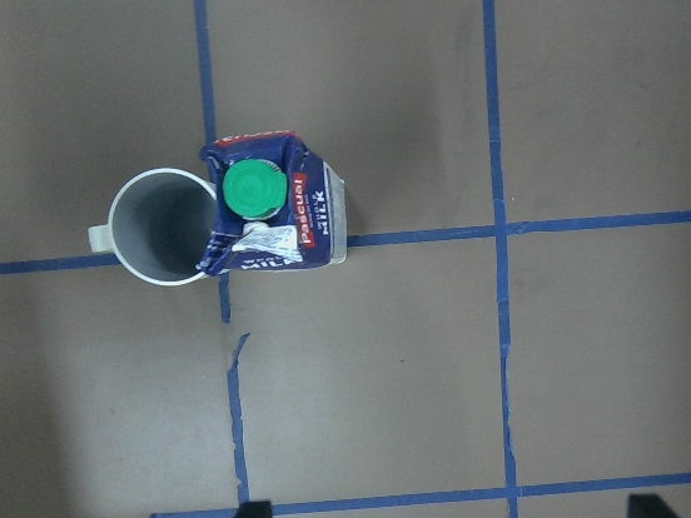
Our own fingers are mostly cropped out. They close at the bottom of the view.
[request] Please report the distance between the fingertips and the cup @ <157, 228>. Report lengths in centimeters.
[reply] 40 cm.
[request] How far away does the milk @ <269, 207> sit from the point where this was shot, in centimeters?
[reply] 31 cm.
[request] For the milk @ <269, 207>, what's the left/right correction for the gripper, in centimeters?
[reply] Left: 8 cm.
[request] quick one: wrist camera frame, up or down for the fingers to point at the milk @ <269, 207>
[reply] Up.
